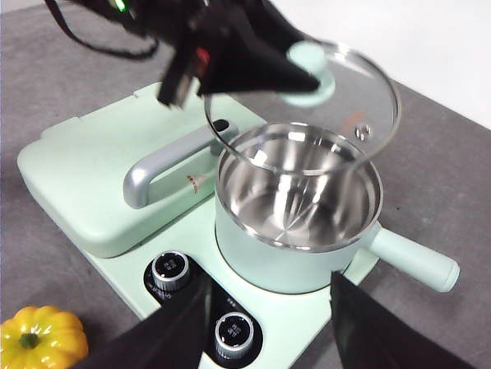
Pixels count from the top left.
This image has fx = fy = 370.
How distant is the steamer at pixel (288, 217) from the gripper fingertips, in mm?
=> Approximately 252 mm.
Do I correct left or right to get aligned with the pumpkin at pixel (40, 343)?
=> Left.
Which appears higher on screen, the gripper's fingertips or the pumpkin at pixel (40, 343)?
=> The gripper's fingertips.
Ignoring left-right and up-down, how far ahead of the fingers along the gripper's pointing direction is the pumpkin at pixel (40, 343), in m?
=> Approximately 0.142 m.
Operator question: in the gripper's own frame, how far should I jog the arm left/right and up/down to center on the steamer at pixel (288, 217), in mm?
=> Right by 18 mm and down by 83 mm.
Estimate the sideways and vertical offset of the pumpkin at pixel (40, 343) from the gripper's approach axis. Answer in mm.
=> Left by 192 mm and down by 155 mm.
